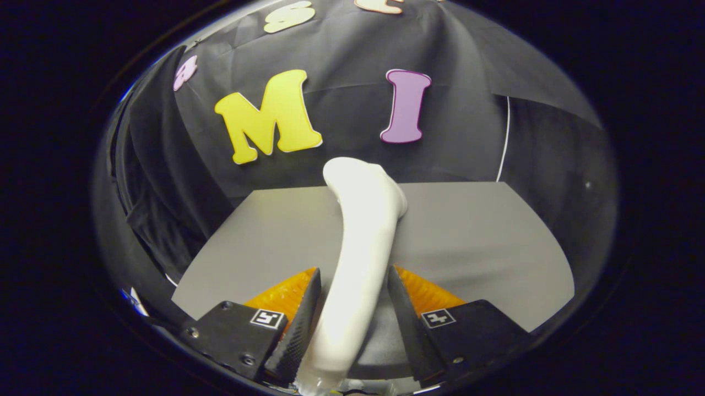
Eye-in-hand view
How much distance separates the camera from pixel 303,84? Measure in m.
Approximately 0.377 meters
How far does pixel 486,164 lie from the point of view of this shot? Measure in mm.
Approximately 519 millimeters
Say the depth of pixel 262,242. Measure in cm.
Approximately 21.6 centimeters
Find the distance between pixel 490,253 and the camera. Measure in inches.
Approximately 6.3 inches
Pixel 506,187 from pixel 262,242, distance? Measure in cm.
Approximately 45.6 centimeters
